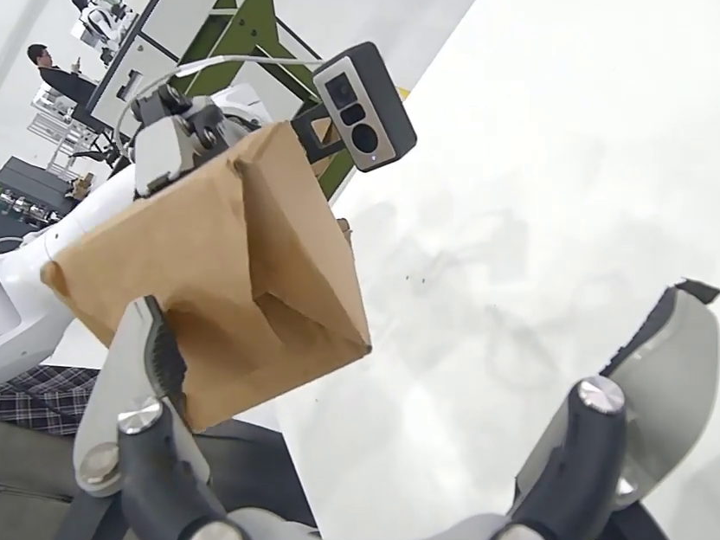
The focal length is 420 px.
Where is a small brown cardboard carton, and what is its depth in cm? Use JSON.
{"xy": [244, 254], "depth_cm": 12.6}
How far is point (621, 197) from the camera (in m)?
0.312
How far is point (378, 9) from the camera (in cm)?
201.3
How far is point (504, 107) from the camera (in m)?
0.427
